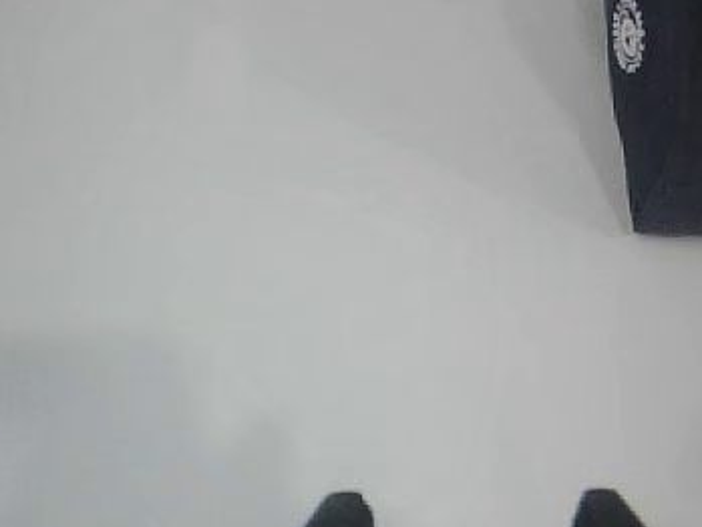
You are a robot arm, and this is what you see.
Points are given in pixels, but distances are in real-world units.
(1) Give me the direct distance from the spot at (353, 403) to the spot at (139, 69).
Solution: Close to 24.0 cm.
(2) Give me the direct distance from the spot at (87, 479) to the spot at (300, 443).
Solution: Close to 8.5 cm.
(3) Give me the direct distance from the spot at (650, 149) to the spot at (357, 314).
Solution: Close to 14.6 cm.
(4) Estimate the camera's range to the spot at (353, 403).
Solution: Looks like 40.9 cm.
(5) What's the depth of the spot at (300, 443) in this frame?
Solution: I'd say 40.1 cm.
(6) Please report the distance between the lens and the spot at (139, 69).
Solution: It's roughly 54.8 cm from the lens.
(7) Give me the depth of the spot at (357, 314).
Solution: Approximately 43.5 cm.
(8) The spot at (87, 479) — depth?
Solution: It's about 40.6 cm away.
